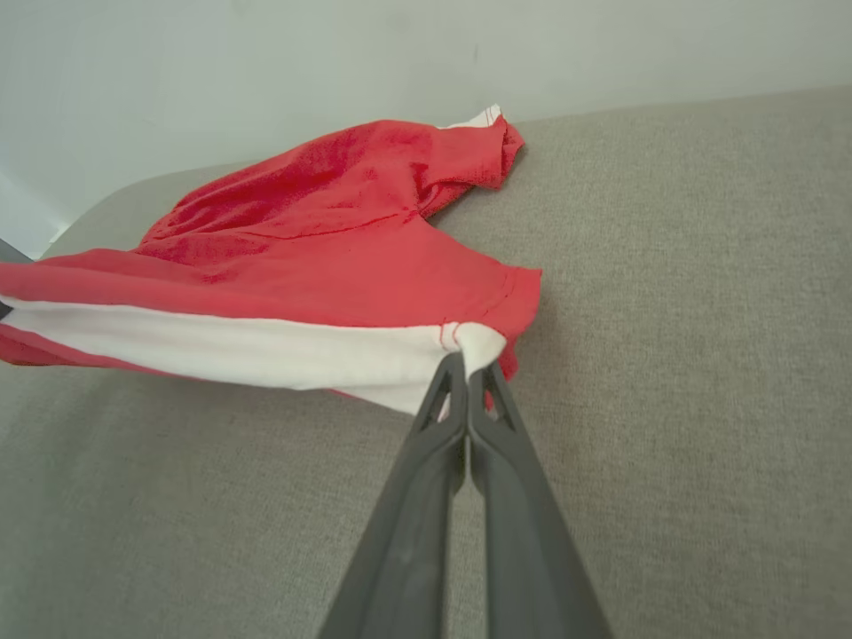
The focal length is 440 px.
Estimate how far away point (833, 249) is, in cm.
20.7
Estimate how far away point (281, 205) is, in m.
0.345
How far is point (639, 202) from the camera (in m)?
0.258
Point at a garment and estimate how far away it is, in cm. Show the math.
Position in the image: (295, 285)
Opposite edges: (2, 320), (483, 255)
Span in pixels = √((483 - 2)² + (320 - 255)²) = 485 px
Real span ≈ 26.2 cm
Distance from the camera = focal length × real span / span in pixels = 440 × 26.2 / 485 = 23.8 cm
